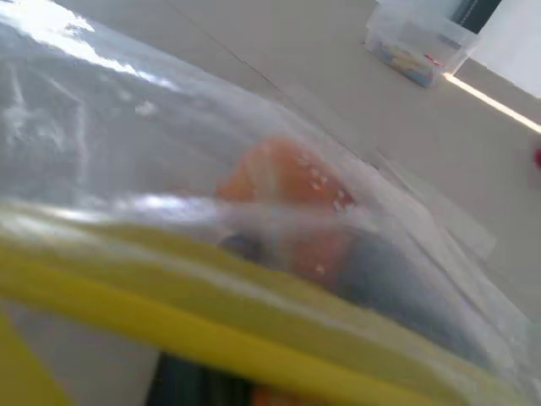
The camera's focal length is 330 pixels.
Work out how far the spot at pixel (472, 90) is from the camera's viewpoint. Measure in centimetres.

Looks like 38.2 centimetres.

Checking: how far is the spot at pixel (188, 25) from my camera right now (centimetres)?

Around 26.7 centimetres.

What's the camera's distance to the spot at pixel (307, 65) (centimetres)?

Close to 28.7 centimetres.

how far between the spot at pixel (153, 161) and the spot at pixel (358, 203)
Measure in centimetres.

Looks like 8.5 centimetres.

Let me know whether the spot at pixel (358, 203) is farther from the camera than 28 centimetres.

nope

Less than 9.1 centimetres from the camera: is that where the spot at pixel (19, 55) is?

nope

